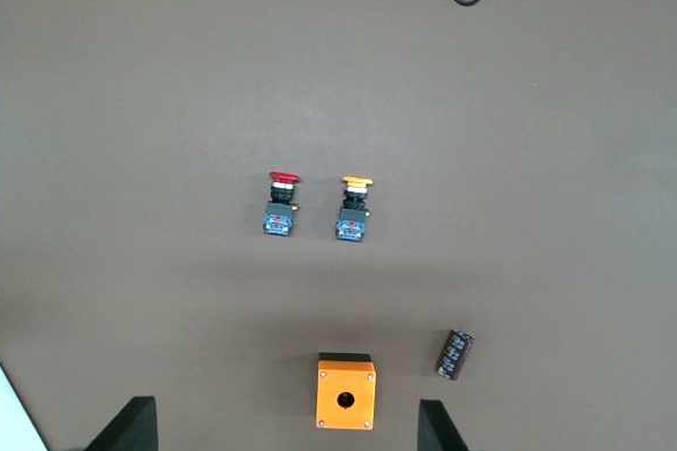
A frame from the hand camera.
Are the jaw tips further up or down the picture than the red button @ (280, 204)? down
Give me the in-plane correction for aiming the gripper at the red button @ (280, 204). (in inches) left: 1.4 inches, up: 2.7 inches
